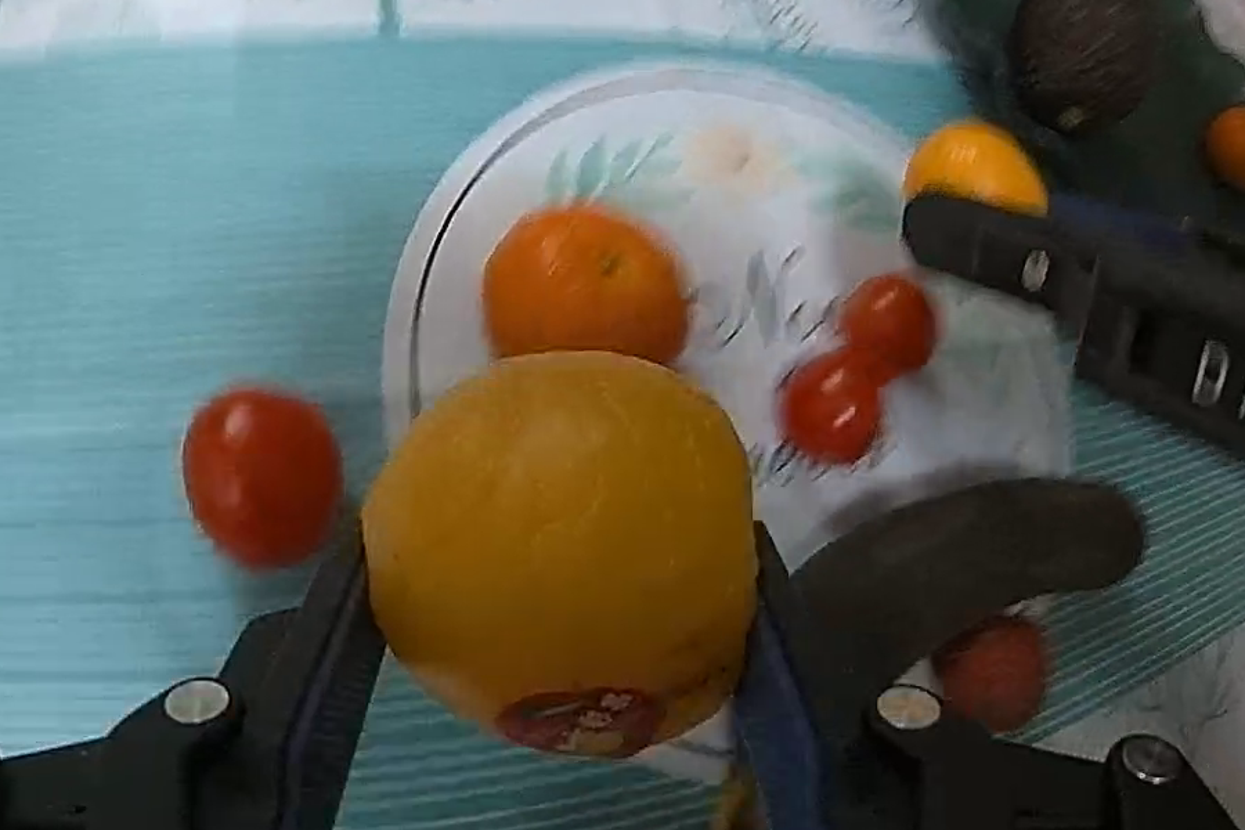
(1) Could a parallel gripper set to 10 cm close around the yellow fruit seen at <556, 537>? Write 1 for yes and 0 for no.
Solution: 1
(2) How much is the distance from the yellow fruit seen at <556, 537> to the big orange seen at <572, 281>? Reply in plain English.
Solution: The actual distance between the yellow fruit seen at <556, 537> and the big orange seen at <572, 281> is close to 8.5 cm.
